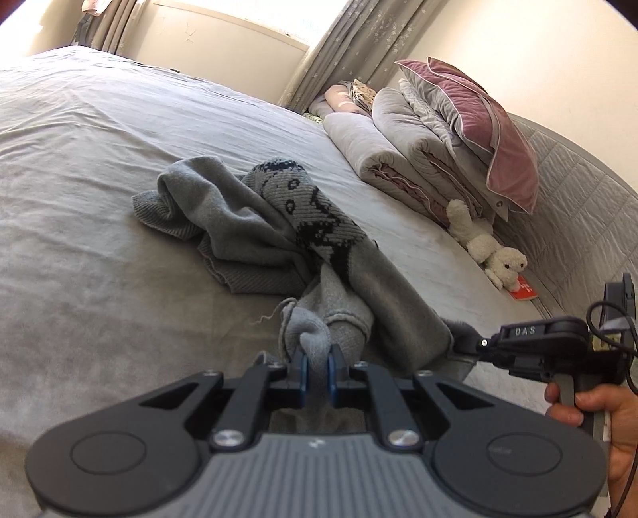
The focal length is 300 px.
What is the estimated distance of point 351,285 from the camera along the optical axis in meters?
0.201

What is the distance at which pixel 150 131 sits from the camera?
41.2 centimetres

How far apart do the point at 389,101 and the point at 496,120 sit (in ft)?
1.678

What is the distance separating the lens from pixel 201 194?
8.92 inches

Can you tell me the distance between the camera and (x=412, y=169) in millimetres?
804

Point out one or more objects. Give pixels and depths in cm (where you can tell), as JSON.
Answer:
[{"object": "dark patterned panel", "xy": [323, 229], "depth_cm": 21.0}, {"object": "loose thread", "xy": [268, 314]}]

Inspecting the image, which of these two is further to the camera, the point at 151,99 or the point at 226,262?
the point at 151,99

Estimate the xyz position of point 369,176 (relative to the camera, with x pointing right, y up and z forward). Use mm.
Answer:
(148, 296, 798)

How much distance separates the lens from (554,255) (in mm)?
804

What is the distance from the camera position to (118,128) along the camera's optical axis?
0.353 meters

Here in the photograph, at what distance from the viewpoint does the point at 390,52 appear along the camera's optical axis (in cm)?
188.9

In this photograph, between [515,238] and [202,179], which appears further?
[515,238]

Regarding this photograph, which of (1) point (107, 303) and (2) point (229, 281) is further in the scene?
(2) point (229, 281)

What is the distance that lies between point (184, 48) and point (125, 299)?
2.420 m

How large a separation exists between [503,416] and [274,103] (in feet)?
8.272

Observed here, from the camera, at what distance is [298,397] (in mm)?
97

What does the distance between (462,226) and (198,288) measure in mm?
793

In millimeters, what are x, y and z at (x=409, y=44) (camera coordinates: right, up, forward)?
(781, 2006, 1835)
